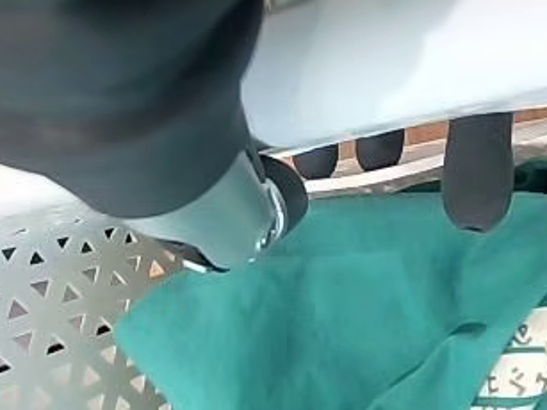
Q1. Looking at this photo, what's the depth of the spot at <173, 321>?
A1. Maybe 18.6 centimetres.

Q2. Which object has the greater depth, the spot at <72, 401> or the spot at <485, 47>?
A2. The spot at <72, 401>.

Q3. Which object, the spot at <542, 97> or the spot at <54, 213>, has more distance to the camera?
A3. The spot at <54, 213> is the farther one.

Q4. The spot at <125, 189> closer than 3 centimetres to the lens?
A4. No

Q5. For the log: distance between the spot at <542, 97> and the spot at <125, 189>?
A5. I'd say 5.6 centimetres.

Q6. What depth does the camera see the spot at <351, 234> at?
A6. Looks like 18.2 centimetres.

